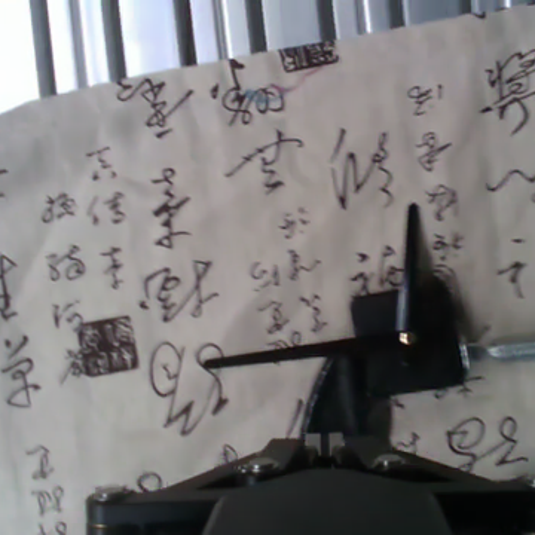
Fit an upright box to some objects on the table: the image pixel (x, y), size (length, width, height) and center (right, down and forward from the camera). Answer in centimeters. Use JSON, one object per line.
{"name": "black clock mechanism", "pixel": [409, 338], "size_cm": [13.4, 8.6, 3.0], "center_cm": [5.0, 4.4, 35.2]}

